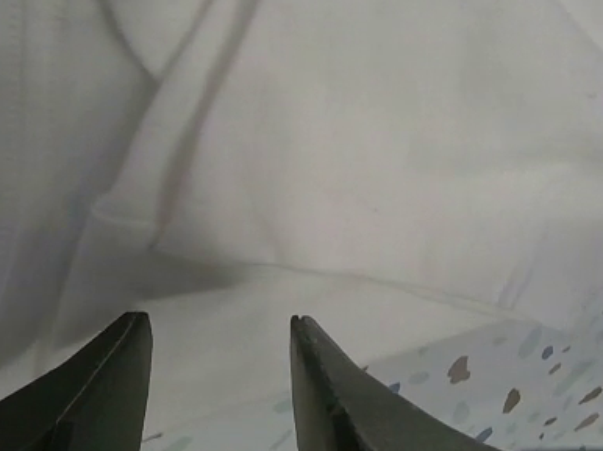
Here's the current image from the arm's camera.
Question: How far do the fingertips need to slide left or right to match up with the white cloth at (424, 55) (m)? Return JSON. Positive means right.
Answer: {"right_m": 0.055}

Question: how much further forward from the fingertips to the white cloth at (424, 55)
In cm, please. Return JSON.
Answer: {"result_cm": 6.2}

